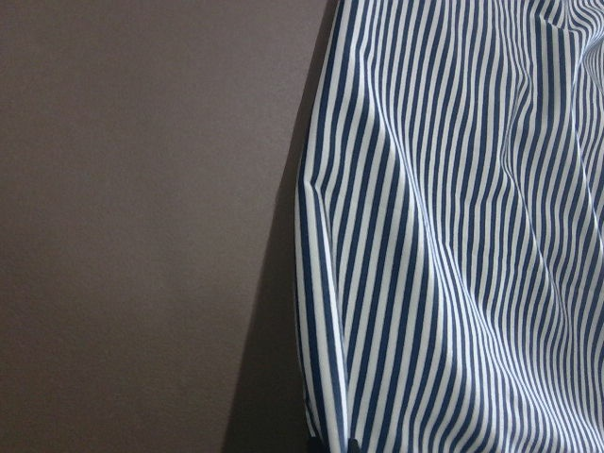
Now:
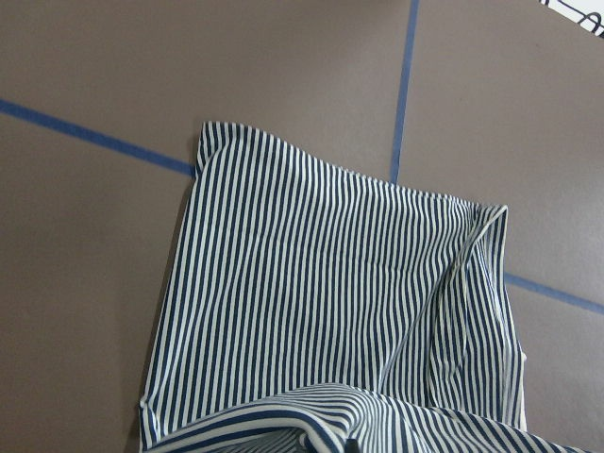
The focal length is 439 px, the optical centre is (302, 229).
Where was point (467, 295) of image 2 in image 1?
out of view
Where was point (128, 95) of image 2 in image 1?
out of view
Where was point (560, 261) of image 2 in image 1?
out of view
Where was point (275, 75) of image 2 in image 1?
out of view
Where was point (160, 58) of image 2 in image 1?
out of view
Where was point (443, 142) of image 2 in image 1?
out of view
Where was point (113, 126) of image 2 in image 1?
out of view
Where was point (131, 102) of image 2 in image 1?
out of view
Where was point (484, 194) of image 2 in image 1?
out of view
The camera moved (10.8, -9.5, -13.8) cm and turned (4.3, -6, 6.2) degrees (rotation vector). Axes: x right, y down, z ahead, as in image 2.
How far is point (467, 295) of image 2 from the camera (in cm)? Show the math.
Match in image 1: out of view, so can't triangulate
Depth by eye ≈ 41.0 cm
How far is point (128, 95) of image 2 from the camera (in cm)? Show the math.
Match in image 1: out of view, so can't triangulate
Depth by eye ≈ 35.9 cm
